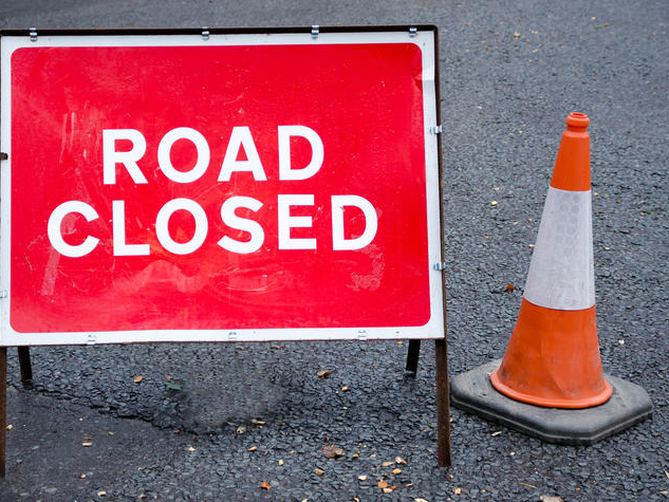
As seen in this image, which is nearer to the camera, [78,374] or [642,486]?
[642,486]

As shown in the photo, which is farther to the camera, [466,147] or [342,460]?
[466,147]

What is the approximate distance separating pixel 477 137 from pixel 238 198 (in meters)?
4.29

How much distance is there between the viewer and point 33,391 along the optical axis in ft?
13.6

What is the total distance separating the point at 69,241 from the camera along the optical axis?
3.55m

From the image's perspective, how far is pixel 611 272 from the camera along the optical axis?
538 centimetres

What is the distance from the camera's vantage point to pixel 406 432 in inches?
150

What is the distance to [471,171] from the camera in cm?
688

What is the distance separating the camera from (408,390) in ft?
13.7

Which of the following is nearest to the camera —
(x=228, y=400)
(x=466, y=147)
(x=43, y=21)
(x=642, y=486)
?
(x=642, y=486)

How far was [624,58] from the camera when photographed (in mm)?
9104

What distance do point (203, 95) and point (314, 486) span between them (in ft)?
5.61

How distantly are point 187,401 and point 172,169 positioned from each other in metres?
1.18

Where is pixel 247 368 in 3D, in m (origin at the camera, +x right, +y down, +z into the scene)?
(-0.46, 0.62, 4.42)

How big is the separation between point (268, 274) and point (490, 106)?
5.07 m

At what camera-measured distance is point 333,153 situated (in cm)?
362

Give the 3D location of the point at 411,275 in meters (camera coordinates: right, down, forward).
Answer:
(0.33, 0.10, 3.59)

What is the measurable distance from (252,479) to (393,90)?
1.74 meters

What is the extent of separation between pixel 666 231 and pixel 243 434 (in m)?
3.58

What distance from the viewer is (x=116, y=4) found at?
11615 mm

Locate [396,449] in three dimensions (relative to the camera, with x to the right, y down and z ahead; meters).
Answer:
(0.27, 0.87, 3.68)

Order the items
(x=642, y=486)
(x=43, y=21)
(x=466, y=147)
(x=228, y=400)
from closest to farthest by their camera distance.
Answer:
(x=642, y=486), (x=228, y=400), (x=466, y=147), (x=43, y=21)
